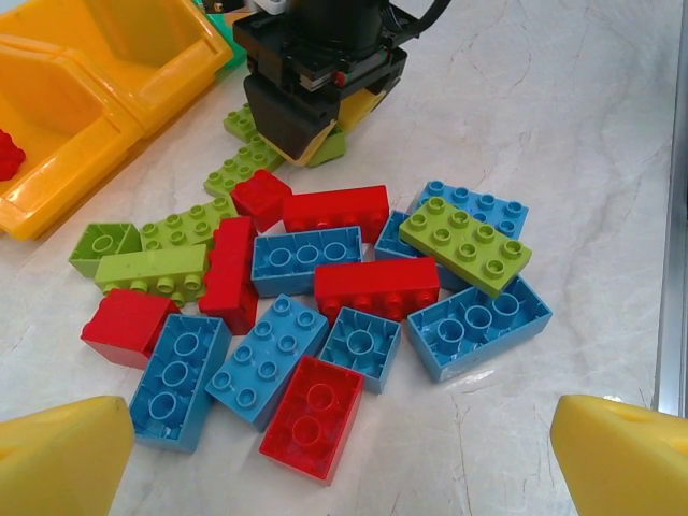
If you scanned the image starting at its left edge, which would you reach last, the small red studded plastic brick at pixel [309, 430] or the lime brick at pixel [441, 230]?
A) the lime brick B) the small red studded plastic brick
A) the lime brick

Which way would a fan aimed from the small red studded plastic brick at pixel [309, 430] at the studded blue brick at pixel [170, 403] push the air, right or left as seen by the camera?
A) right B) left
B) left

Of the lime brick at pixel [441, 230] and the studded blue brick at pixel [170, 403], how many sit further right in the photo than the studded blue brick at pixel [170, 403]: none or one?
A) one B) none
A) one

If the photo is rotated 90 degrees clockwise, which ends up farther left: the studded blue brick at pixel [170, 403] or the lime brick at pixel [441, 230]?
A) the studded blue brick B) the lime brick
A) the studded blue brick

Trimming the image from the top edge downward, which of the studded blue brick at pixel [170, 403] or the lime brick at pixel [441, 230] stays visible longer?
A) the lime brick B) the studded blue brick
B) the studded blue brick

